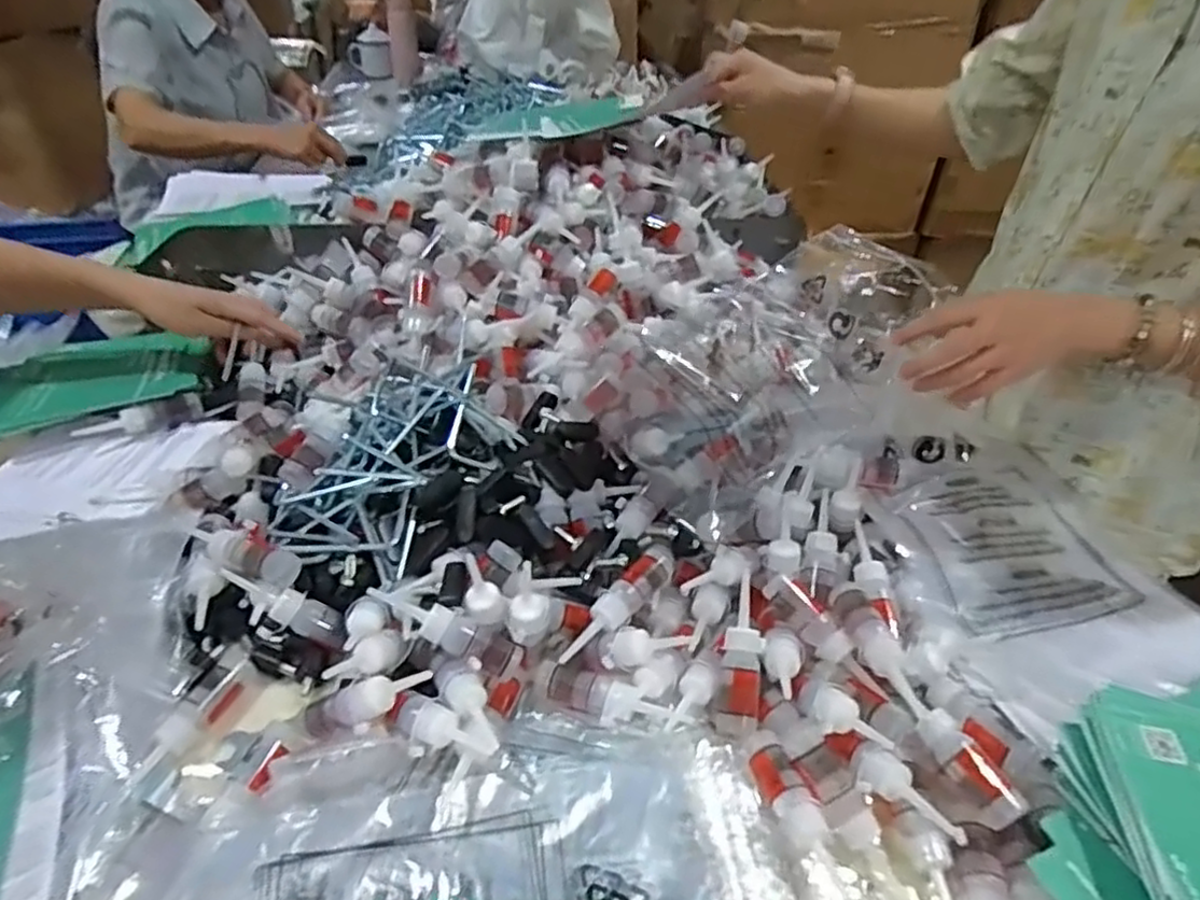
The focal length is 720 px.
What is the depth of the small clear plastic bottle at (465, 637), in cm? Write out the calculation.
Opposite edges: (425, 618), (518, 666)
True size ≈ 7.0 cm
Size in pixels = sqrt((518 - 425)^2 + (666 - 618)^2) = 105 px
Depth = focal length * true size / size in pixels = 720 * 7.0 / 105 = 48.0 cm
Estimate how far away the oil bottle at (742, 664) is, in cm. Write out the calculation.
Opposite edges: (749, 571), (735, 737)
True size ≈ 11.4 cm
Size in pixels = sqrt((749 - 735)^2 + (737 - 571)^2) = 167 px
Depth = focal length * true size / size in pixels = 720 * 11.4 / 167 = 49.1 cm
